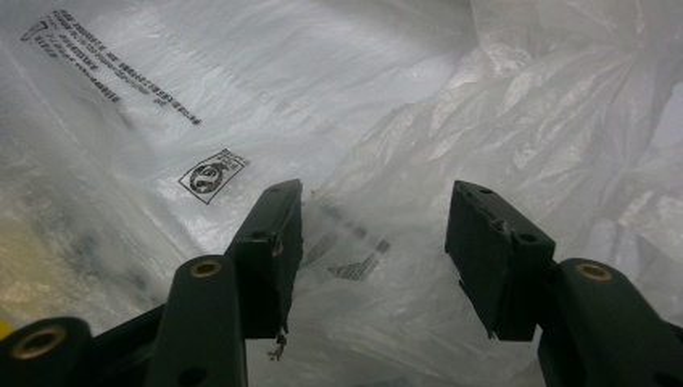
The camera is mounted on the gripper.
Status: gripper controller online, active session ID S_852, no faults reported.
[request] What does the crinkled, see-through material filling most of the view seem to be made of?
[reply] It seems to be made of thin, clear plastic.
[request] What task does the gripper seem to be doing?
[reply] Reaching to grasp plastic bags
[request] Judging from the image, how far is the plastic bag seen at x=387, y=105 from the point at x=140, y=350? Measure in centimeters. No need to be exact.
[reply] Roughly 14 cm.
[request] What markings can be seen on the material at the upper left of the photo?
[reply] There are lines of small black printed text and a dark boxed logo with a round symbol.
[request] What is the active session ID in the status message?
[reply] S_852
